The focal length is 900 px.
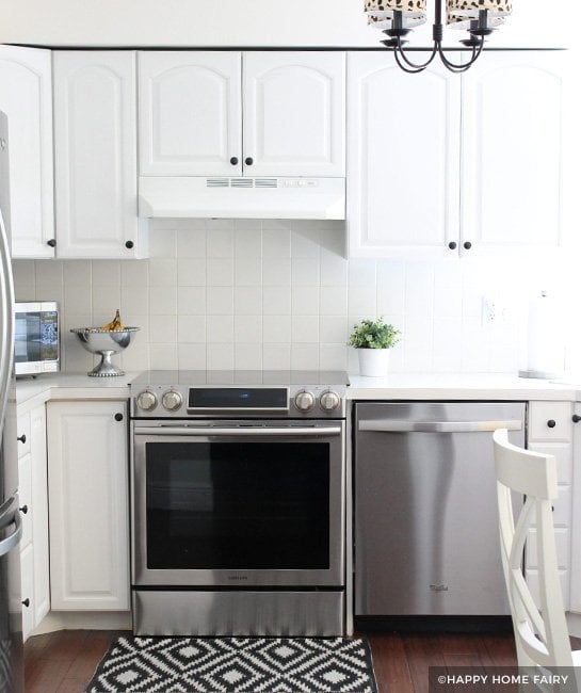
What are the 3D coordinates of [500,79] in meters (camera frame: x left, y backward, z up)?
(-0.84, -3.59, 1.07)

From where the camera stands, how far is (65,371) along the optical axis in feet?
13.1

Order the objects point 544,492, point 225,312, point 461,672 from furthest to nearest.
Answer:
point 225,312 > point 461,672 > point 544,492

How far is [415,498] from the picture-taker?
345cm

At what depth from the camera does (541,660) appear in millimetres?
1850

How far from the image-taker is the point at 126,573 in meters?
3.51

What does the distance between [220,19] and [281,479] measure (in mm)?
1824

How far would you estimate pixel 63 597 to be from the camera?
138 inches

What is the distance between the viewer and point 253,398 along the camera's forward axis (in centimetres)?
343

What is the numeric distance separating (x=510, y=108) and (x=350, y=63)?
664mm

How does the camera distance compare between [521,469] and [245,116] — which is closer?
[521,469]

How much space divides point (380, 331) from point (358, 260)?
0.37m

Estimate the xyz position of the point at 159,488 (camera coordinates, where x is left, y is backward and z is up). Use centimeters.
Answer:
(50, -346, -55)

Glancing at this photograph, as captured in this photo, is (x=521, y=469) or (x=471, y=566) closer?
(x=521, y=469)

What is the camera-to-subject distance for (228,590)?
348 cm

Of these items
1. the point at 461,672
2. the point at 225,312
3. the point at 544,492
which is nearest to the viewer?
the point at 544,492

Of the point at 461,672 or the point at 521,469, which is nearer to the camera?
the point at 521,469

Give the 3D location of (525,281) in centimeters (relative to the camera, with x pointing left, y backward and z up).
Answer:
(-104, -397, 29)

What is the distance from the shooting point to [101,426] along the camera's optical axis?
11.4 ft

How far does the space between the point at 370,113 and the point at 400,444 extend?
1.32 metres

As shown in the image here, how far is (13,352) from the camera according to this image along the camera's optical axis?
2262 mm

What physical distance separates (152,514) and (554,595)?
205 centimetres

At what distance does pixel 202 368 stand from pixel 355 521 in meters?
1.02
